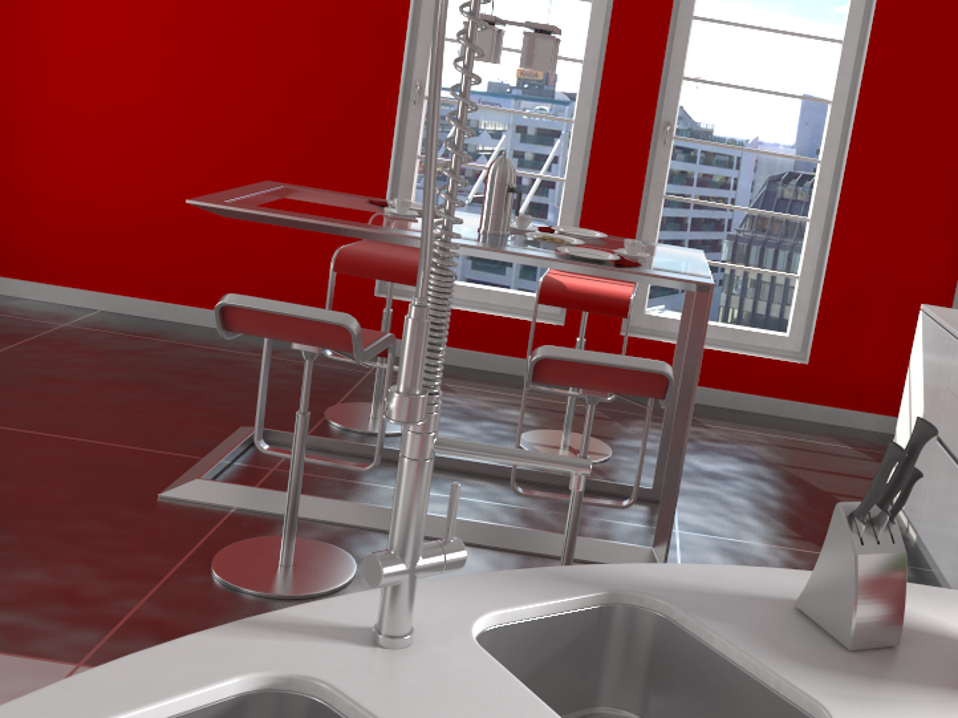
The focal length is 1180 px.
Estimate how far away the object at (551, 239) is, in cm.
411.8
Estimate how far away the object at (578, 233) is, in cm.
440.7
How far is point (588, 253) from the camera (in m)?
3.889
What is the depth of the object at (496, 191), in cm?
410.3
